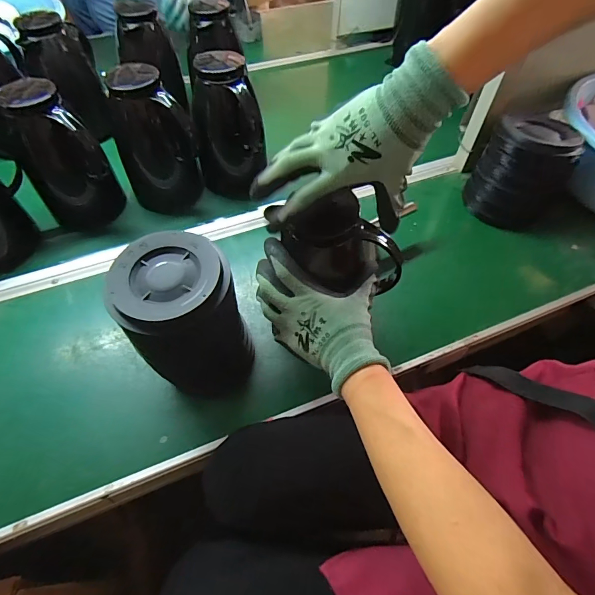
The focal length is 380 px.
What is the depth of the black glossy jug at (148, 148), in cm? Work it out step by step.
Endpoints: (139, 62), (169, 215)
True size ≈ 26.8 cm
Size in pixels = sqrt((169 - 139)^2 + (215 - 62)^2) = 156 px
Distance from the camera = focal length * true size / size in pixels = 380 * 26.8 / 156 = 65.3 cm
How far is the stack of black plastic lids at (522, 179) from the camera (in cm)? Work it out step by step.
Endpoints: (551, 117), (493, 226)
True size ≈ 22.0 cm
Size in pixels = sqrt((551 - 493)^2 + (226 - 117)^2) = 123 px
Distance from the camera = focal length * true size / size in pixels = 380 * 22.0 / 123 = 68.0 cm
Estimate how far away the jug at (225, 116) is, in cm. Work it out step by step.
Endpoints: (216, 50), (241, 200)
True size ≈ 27.2 cm
Size in pixels = sqrt((241 - 216)^2 + (200 - 50)^2) = 152 px
Distance from the camera = focal length * true size / size in pixels = 380 * 27.2 / 152 = 68.0 cm
